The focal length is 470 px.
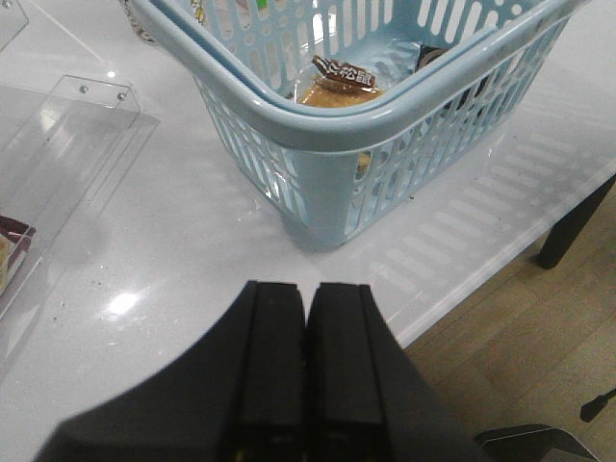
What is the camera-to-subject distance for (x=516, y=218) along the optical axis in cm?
40.8

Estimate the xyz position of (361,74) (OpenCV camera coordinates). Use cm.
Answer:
(4.7, -12.0, 42.0)

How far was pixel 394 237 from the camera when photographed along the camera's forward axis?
1.320ft

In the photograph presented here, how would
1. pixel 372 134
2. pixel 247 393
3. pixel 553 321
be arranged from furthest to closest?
pixel 553 321 → pixel 372 134 → pixel 247 393

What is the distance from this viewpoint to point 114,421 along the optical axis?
65 mm

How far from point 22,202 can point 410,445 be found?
1.549ft

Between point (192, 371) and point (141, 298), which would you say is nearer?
point (192, 371)

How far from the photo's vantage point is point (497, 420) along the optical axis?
1082mm

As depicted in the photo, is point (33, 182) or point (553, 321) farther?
point (553, 321)

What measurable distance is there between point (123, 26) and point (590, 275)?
49.36 inches

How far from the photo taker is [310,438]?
7.2 cm

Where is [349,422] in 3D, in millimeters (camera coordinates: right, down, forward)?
(6, 31, 70)

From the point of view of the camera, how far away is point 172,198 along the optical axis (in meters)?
0.437

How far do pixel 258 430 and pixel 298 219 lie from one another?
1.029 ft

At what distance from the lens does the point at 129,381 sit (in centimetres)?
34.6

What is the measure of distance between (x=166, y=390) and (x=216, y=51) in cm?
21.9

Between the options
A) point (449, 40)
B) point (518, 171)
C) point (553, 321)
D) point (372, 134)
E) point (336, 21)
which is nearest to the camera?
point (372, 134)

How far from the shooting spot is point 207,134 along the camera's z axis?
479 mm

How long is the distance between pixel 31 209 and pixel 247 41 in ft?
0.823

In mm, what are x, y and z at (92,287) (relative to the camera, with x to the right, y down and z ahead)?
(-178, 64, 391)

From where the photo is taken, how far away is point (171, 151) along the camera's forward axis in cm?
46.9

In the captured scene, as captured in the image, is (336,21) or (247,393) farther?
(336,21)

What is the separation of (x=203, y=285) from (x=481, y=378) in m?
0.960
